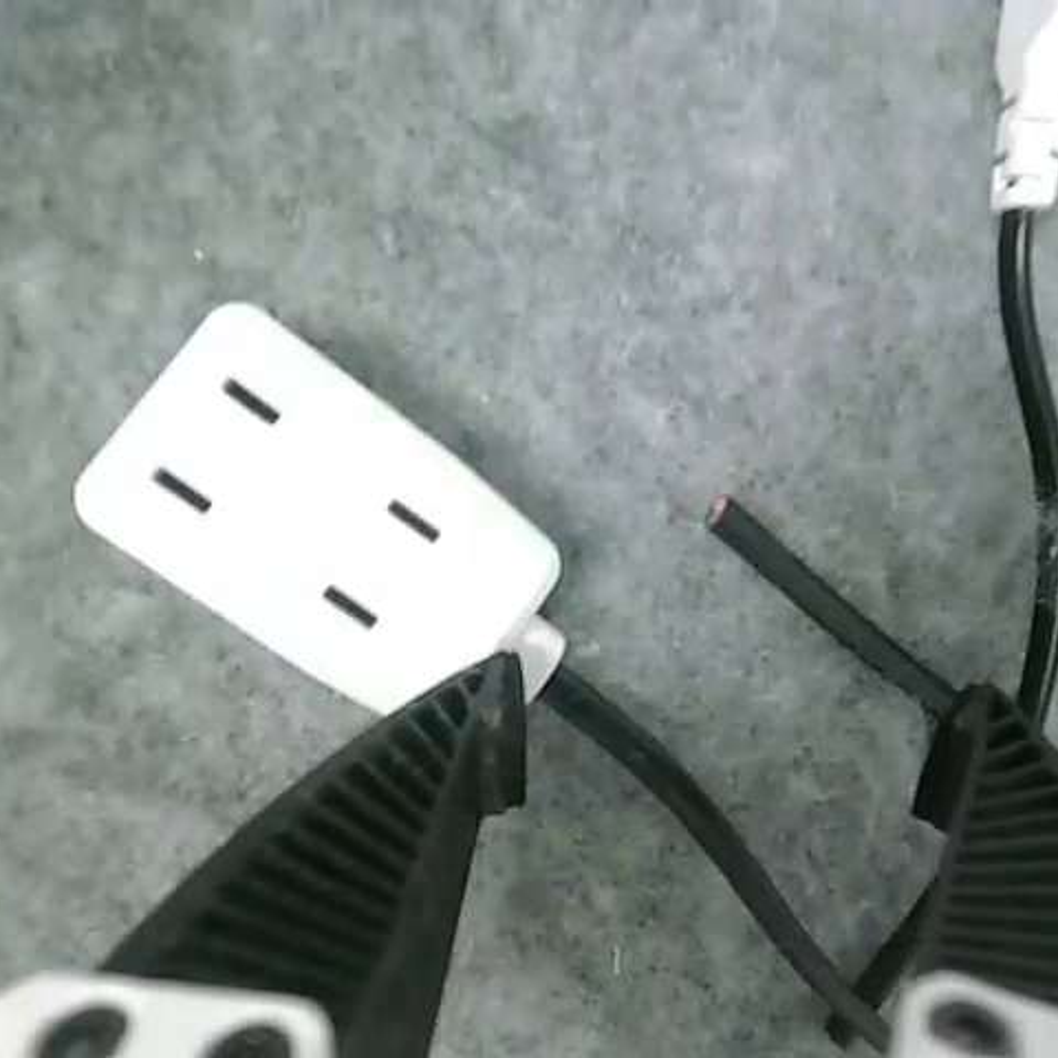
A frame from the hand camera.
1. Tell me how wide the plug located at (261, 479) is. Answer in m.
~0.029 m.
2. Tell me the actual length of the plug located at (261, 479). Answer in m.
~0.058 m.
